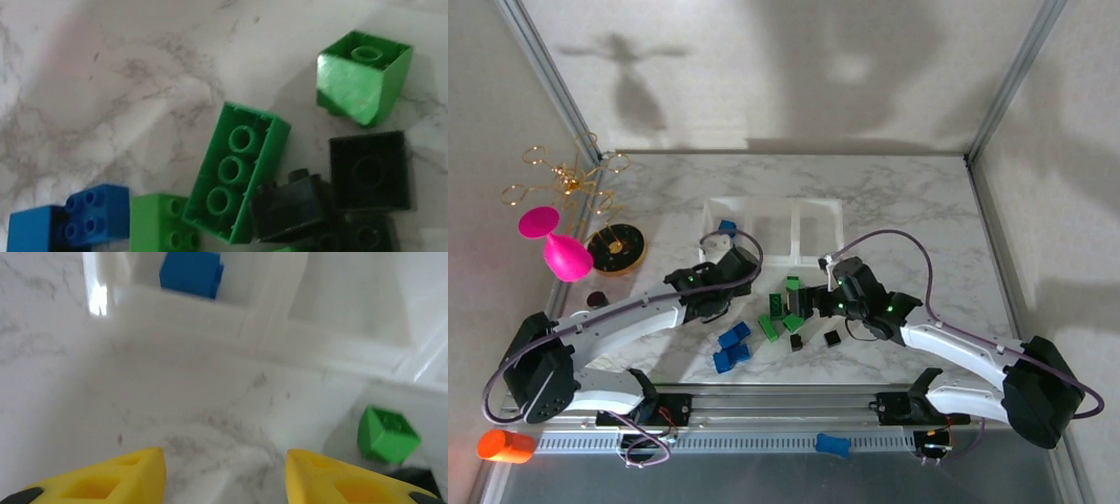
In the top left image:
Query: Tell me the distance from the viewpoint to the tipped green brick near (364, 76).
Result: 6.9 inches
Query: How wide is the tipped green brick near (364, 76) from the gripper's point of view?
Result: 1.6 inches
